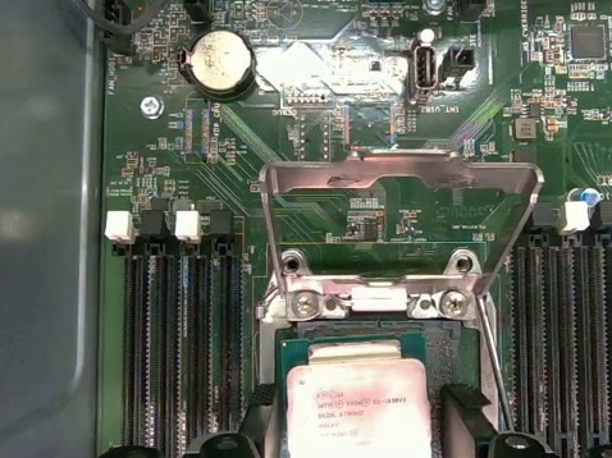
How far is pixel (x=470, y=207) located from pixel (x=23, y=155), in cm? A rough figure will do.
Roughly 13 centimeters.
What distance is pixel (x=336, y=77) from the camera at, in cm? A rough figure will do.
Roughly 17 centimeters.
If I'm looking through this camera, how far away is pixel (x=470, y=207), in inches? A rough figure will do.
Roughly 6 inches.
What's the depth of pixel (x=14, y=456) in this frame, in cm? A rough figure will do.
Roughly 13 centimeters.
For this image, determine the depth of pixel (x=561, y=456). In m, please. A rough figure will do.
Roughly 0.16 meters.
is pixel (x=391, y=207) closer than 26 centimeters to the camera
Yes.
